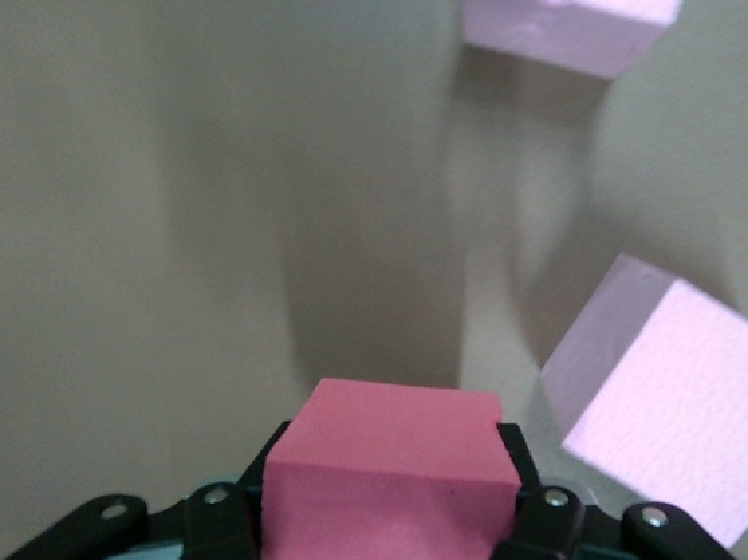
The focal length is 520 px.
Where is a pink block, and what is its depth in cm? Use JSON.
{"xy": [674, 395], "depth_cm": 14.9}
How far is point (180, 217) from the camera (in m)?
0.22
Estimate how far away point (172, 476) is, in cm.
24.0
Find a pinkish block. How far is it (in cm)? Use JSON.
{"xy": [585, 7], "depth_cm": 14.1}
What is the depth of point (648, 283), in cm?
16.3
